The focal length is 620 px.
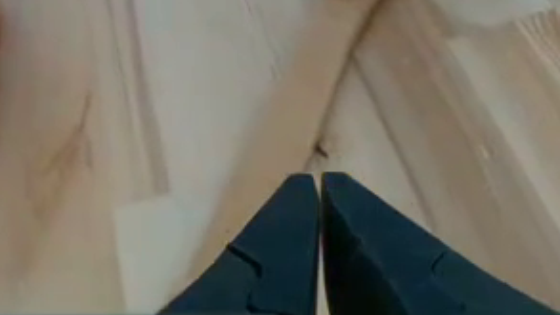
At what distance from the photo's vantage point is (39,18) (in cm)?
26.7

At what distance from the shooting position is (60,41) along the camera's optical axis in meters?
0.257

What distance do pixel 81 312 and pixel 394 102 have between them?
4.88 inches

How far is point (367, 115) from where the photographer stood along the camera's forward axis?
217mm

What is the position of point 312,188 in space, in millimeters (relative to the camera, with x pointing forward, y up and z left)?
(99, -5, -5)

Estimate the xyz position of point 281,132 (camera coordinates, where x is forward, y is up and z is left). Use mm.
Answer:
(217, 9, -1)

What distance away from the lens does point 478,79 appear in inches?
8.61

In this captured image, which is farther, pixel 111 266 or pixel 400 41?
pixel 400 41

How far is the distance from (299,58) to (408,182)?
6.4 centimetres

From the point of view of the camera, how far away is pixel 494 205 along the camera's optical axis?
19.4 centimetres

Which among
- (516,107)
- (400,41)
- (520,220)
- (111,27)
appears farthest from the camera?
(111,27)

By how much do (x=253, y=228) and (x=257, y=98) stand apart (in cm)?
14.8

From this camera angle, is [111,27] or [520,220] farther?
[111,27]

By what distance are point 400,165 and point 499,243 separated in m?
0.038

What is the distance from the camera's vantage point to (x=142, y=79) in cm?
24.0

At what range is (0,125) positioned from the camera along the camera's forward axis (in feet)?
0.778

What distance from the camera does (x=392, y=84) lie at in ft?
0.729

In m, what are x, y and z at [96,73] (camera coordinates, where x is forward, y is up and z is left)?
(0.245, 0.034, 0.074)

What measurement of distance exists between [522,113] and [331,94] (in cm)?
6.5

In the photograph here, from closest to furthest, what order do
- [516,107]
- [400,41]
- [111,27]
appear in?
[516,107]
[400,41]
[111,27]

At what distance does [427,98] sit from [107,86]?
0.122m

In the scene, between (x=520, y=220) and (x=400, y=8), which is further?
(x=400, y=8)

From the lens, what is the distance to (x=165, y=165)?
21.7cm
